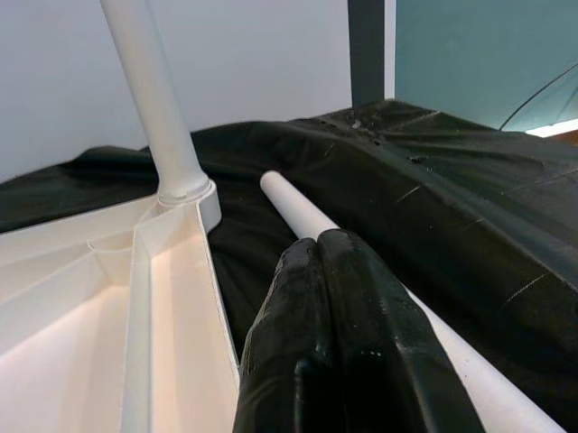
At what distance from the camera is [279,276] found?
77mm

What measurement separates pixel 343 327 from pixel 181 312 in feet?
0.598

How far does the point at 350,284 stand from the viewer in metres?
0.067

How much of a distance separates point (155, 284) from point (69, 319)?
59 mm

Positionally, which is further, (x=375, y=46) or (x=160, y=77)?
(x=375, y=46)

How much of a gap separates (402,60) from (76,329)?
76.6 centimetres

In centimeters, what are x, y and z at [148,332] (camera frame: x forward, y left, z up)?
(20.7, 8.0, -6.8)

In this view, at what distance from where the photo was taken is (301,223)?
268 mm

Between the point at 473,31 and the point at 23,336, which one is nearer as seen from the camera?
the point at 23,336

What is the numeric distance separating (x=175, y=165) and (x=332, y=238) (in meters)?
0.249

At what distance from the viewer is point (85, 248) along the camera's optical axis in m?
0.267

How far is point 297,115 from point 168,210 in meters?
0.442

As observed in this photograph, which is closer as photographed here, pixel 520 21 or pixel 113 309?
pixel 113 309

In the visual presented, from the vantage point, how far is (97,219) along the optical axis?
0.928 feet

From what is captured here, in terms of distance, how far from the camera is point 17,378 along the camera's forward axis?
207 millimetres

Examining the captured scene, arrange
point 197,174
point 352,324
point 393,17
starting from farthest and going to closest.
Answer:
point 393,17 → point 197,174 → point 352,324

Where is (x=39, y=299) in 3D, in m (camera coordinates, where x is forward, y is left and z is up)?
(0.231, 0.158, -0.055)

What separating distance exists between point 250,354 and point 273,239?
0.737ft

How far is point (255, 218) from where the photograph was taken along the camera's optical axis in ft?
1.050

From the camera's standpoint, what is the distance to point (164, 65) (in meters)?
0.286

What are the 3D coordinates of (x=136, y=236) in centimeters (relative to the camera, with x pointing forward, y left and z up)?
(26.1, 10.9, -1.7)

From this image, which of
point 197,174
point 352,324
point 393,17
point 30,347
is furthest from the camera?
point 393,17

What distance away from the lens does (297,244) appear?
90 millimetres
